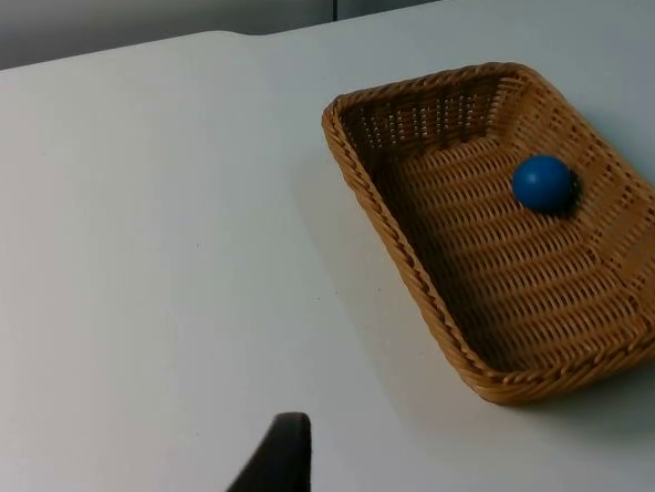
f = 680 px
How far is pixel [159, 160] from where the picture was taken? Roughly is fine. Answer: Roughly 61 cm
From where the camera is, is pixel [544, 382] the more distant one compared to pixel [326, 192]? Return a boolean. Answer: False
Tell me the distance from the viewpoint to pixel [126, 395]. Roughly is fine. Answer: Roughly 45 cm
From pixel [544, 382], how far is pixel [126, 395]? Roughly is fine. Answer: Roughly 26 cm
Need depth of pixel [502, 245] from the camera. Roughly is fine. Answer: Roughly 52 cm
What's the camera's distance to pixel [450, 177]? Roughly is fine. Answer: Roughly 57 cm
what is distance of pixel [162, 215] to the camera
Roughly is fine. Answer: Roughly 56 cm
